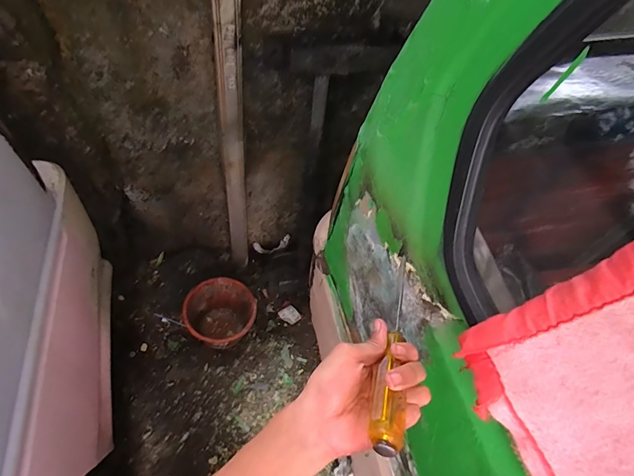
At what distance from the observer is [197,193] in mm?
1384

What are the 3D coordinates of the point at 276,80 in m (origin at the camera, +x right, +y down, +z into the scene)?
(-0.131, -0.498, 1.136)

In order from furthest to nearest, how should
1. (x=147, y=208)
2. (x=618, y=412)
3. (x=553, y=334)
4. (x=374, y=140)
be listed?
(x=147, y=208)
(x=374, y=140)
(x=553, y=334)
(x=618, y=412)

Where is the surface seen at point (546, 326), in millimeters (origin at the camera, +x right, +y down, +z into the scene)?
(177, 69, 302)

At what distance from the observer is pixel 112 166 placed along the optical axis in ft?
3.782

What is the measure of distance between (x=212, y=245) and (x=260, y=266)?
0.244m

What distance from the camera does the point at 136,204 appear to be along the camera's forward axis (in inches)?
52.67

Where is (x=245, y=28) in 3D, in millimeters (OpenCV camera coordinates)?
(-199, -572, 971)

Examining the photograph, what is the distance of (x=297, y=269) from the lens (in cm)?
163.8

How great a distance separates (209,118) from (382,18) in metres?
0.599

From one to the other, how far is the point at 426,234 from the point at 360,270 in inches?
7.51

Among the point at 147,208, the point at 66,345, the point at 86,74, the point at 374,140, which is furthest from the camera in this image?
the point at 147,208

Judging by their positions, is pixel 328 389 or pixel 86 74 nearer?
pixel 328 389

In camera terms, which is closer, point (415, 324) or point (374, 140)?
point (415, 324)

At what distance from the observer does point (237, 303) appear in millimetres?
1529

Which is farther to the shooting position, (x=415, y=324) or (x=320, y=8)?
(x=320, y=8)

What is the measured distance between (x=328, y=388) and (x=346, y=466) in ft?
2.112

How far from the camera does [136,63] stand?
95.4 centimetres

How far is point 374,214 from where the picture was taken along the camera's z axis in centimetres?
52.7

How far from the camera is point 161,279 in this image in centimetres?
153.1

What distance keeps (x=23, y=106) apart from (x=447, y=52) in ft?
3.284

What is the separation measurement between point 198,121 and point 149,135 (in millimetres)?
167

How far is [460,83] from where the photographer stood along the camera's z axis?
37.5 centimetres
